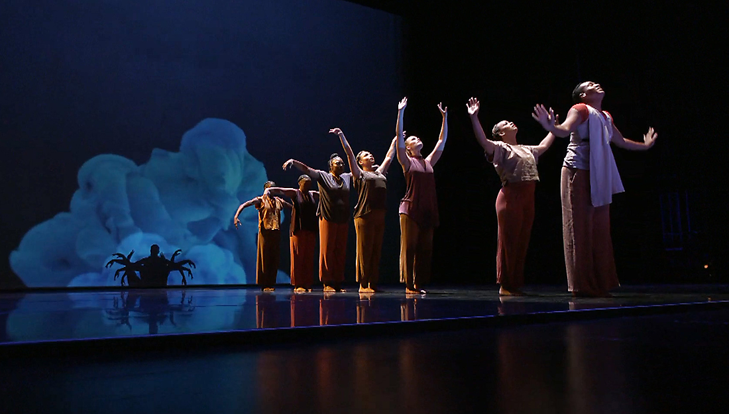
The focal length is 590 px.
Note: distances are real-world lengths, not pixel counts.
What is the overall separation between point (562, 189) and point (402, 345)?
2.86 meters

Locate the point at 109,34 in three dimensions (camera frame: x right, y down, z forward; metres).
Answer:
(-4.15, -2.82, 9.52)

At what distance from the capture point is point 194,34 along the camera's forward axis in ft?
33.0

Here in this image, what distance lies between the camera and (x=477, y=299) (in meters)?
4.54

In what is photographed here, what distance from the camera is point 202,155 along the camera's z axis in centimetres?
1000

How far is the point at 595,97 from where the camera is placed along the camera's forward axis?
4668 mm

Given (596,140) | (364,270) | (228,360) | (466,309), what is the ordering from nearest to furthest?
(228,360) → (466,309) → (596,140) → (364,270)

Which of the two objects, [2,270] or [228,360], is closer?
[228,360]

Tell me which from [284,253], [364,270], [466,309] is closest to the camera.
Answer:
[466,309]

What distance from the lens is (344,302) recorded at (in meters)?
4.30

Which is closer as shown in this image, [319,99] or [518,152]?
[518,152]

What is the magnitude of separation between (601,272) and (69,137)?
26.6 feet

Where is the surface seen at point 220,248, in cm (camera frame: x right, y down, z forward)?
(-246, 70, 997)

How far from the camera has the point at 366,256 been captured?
6.39m

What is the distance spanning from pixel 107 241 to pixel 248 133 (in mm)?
2906

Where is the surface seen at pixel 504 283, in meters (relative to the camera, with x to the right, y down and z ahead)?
(1.23, 0.67, 5.14)

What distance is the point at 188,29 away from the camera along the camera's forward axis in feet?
32.9

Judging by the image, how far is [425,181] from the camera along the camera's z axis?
232 inches

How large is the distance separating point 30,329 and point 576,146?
12.6 feet

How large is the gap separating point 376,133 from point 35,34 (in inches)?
228

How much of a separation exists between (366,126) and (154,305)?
23.5 feet

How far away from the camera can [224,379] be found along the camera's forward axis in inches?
64.9

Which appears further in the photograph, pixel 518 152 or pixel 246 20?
pixel 246 20
